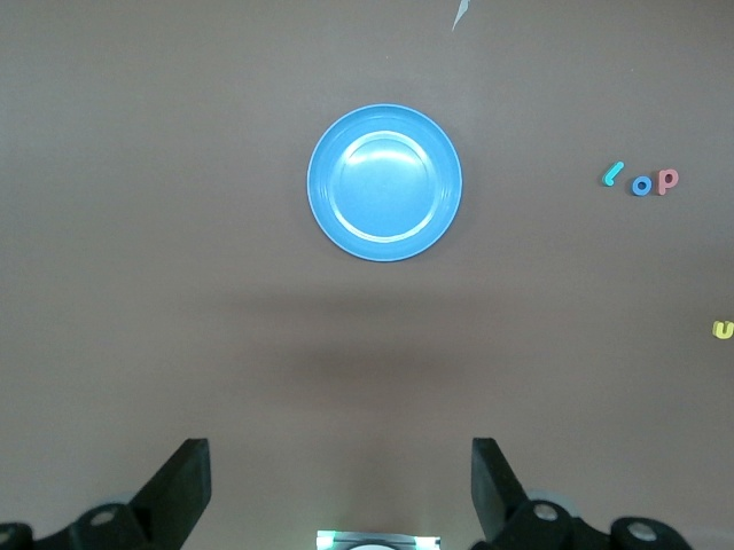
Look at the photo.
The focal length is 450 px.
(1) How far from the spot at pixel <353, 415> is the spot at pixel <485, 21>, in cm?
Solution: about 56.0 cm
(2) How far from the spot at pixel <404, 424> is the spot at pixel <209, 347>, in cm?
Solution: about 30.5 cm
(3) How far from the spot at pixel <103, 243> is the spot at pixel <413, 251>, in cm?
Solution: about 42.7 cm
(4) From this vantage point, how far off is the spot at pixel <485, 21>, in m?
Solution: about 0.551 m
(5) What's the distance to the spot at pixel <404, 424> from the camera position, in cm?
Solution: about 65.7 cm
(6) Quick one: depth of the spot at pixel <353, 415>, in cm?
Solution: about 65.5 cm
